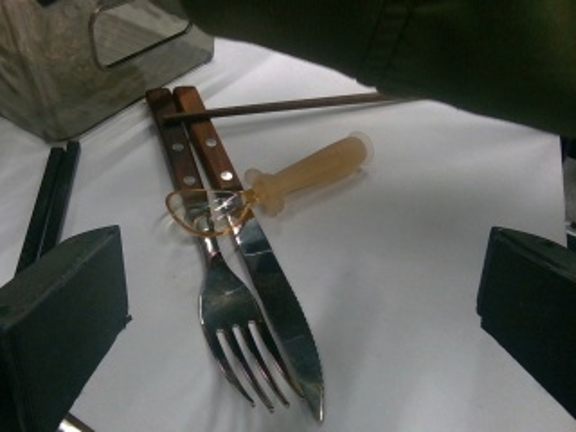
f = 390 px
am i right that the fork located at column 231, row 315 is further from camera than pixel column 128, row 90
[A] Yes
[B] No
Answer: [B] No
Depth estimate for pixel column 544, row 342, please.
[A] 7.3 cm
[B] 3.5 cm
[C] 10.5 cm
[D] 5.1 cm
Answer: [A] 7.3 cm
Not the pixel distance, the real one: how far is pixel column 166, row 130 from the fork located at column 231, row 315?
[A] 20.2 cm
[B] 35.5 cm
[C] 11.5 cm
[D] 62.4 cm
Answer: [C] 11.5 cm
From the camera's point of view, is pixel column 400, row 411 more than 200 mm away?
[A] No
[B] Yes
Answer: [A] No
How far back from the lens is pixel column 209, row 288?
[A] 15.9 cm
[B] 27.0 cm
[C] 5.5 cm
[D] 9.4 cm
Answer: [A] 15.9 cm
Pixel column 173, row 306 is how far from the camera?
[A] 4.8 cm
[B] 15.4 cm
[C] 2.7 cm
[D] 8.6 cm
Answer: [B] 15.4 cm
